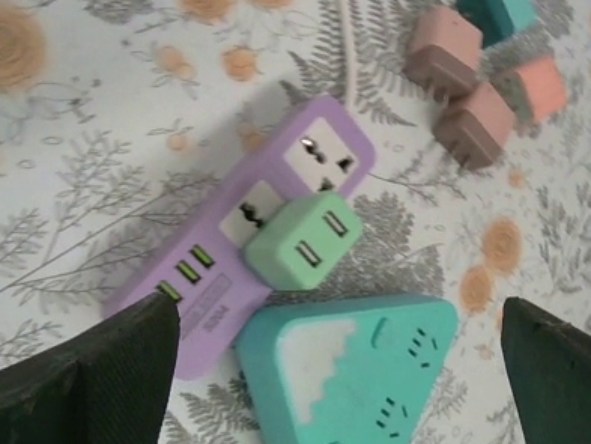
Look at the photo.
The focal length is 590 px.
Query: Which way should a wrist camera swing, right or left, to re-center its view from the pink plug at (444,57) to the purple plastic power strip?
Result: Left.
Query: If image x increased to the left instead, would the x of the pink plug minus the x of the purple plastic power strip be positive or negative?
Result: Negative.
